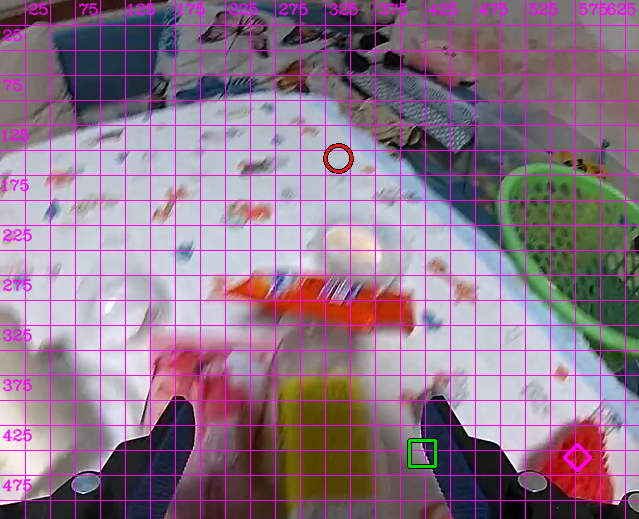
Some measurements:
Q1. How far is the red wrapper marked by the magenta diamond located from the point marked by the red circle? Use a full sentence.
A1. distance from the red wrapper marked by the magenta diamond to the point marked by the red circle is roughly 14.8 in

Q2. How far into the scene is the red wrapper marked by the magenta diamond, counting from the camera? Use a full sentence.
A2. Along the camera's viewing axis, the red wrapper marked by the magenta diamond is 6.7 in out.

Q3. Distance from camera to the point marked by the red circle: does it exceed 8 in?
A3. yes

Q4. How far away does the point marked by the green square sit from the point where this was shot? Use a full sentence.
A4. Looking through the camera, the point marked by the green square is about 8.3 in away.

